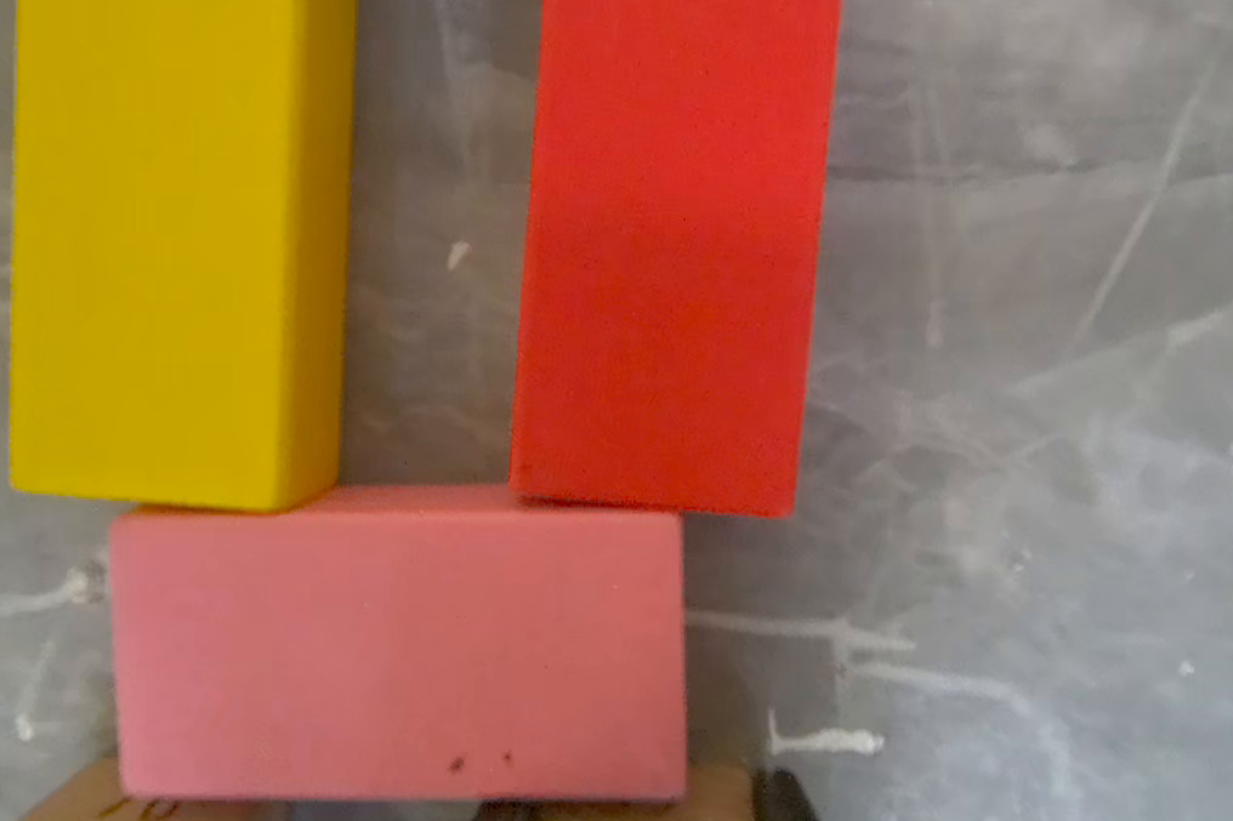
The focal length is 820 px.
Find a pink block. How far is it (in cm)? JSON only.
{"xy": [398, 639], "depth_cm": 8.4}
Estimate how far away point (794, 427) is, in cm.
8.2
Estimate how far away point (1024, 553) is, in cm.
9.6
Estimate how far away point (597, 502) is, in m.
0.085
